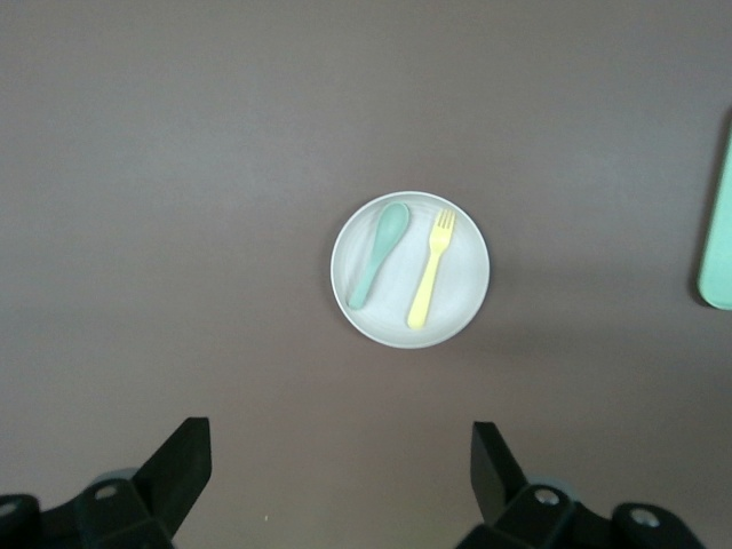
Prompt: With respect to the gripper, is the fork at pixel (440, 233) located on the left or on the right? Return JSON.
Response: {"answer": "right"}

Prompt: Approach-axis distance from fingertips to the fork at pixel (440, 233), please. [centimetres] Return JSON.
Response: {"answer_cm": 41.2}

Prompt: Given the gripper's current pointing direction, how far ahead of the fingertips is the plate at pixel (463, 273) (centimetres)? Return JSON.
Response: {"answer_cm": 41.7}

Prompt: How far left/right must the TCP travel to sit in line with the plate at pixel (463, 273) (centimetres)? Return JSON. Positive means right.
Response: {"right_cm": 13.2}

